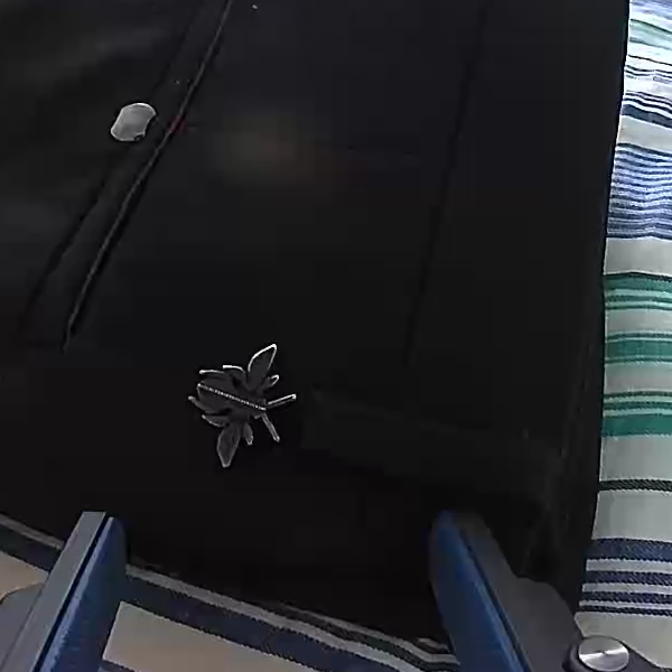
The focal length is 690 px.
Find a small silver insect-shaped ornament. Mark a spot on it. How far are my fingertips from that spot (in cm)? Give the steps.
Where the fingertips would meet: at (280, 540), depth ≈ 12.9 cm
Small silver insect-shaped ornament: at (243, 403), depth ≈ 13.5 cm
Ahead = object depth - fingertip depth = 13.5 - 12.9 = 0.6 cm
Right of the fingertips ≈ -0.7 cm
Down from the fingertips ≈ -2.6 cm
Straight-line distance = sqrt(ahead^2 + right^2 + down^2) = sqrt(0.6^2 + (-0.7)^2 + (-2.6)^2) = 2.8 cm
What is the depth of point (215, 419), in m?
0.14
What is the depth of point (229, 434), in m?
0.13
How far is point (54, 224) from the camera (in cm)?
16.3
